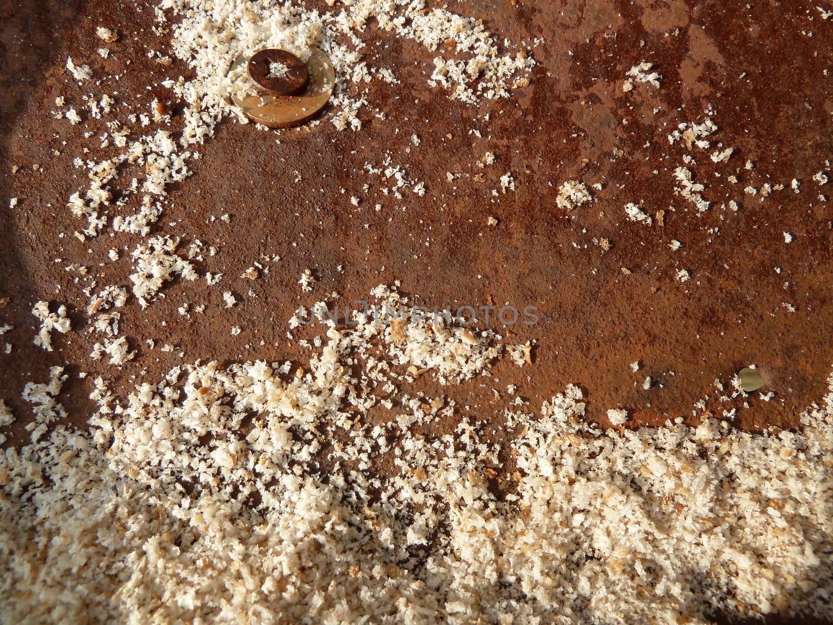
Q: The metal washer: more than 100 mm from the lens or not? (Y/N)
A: Y
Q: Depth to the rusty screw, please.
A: Measured from the camera, the rusty screw is 149 mm away.
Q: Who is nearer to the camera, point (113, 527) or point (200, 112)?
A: Looking at point (113, 527) and point (200, 112), what sits nearer the lens is point (113, 527).
